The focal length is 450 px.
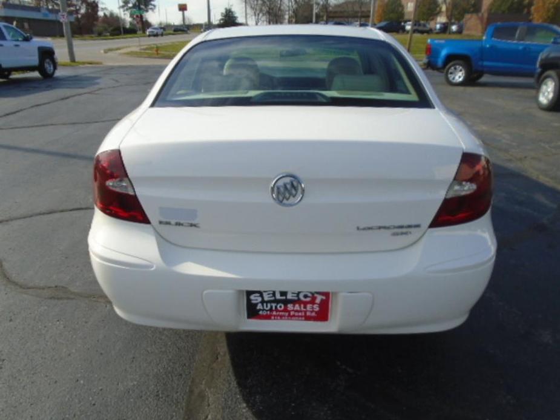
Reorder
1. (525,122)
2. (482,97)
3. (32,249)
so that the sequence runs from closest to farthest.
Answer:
1. (32,249)
2. (525,122)
3. (482,97)

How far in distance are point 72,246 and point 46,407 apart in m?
1.76

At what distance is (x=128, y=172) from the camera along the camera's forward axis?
73.0 inches

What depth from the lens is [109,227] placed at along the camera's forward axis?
1976mm

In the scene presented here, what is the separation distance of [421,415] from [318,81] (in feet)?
6.38

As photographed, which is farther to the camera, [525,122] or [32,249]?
[525,122]

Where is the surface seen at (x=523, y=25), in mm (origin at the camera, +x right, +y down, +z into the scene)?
(6877, -5209, 12852)

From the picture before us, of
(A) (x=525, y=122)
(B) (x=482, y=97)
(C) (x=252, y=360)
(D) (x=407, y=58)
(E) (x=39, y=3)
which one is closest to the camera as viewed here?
(C) (x=252, y=360)

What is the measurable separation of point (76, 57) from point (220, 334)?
27.8m

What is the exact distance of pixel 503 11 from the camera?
50.7 meters

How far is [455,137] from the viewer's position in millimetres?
1931

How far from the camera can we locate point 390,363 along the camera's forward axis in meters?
2.36

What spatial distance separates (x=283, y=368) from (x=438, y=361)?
811 mm

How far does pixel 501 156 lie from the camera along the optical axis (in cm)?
639

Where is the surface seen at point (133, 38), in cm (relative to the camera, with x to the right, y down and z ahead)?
(-1716, -2011, 5328)

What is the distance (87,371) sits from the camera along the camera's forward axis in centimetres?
230

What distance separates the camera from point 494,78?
54.3 feet

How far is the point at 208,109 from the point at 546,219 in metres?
3.46

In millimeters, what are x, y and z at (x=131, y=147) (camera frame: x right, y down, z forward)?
(-613, -258, 1871)

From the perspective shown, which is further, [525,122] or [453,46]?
[453,46]

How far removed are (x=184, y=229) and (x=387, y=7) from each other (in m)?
69.7

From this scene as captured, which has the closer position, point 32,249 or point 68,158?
point 32,249

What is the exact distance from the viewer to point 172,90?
259 cm
